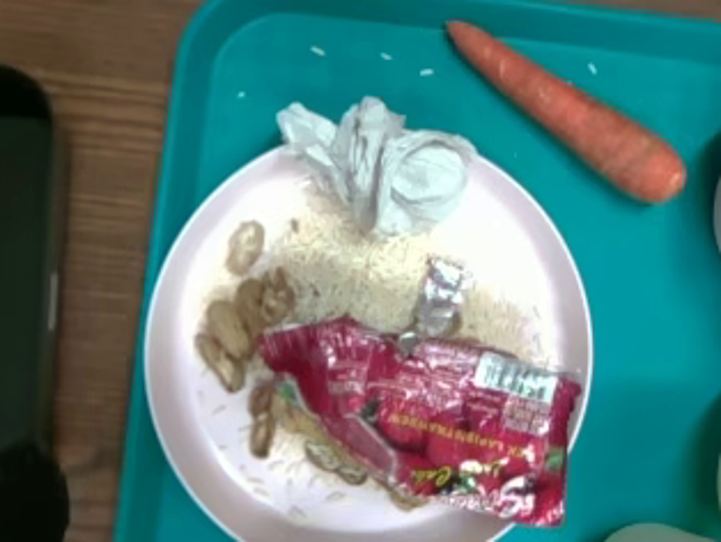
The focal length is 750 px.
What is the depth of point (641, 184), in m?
0.33
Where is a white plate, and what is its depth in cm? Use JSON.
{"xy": [331, 529], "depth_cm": 31.0}
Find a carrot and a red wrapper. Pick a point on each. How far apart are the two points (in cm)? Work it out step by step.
Carrot: pixel (628, 155), depth ≈ 33.0 cm
Red wrapper: pixel (448, 414), depth ≈ 29.9 cm
Offset across the image ≈ 13.3 cm
Depth offset = 33.0 − 29.9 = 3.1 cm
Total distance = √(offset across the image² + depth offset²) = √(13.3² + 3.1²) = 13.7 cm
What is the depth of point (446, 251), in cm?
33.3
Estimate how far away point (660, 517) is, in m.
0.33
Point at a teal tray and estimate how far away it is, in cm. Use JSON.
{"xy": [692, 350], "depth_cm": 34.8}
